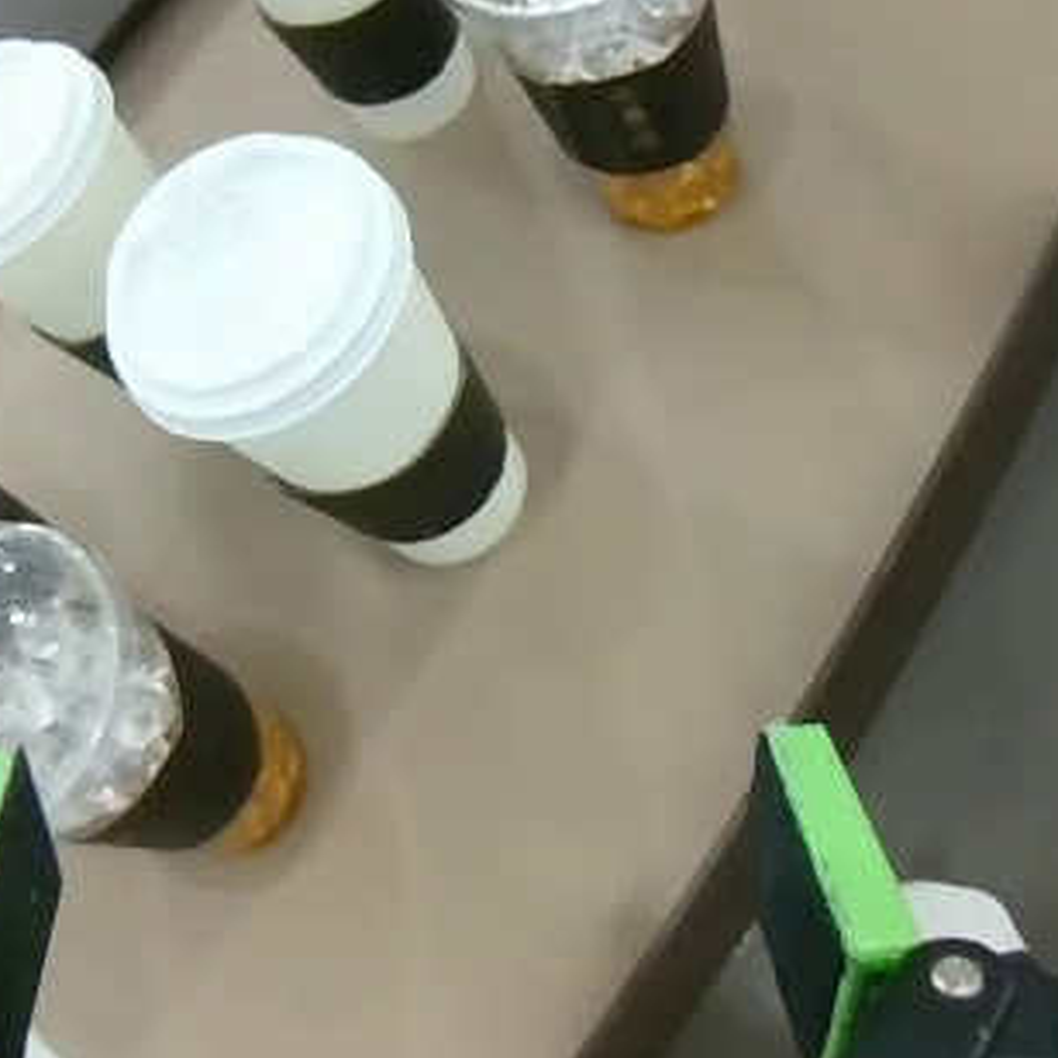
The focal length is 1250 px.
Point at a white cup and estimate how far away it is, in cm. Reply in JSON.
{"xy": [277, 332], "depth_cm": 30.8}
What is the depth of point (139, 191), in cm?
41.4
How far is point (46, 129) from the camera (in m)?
0.37
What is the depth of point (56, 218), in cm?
37.7
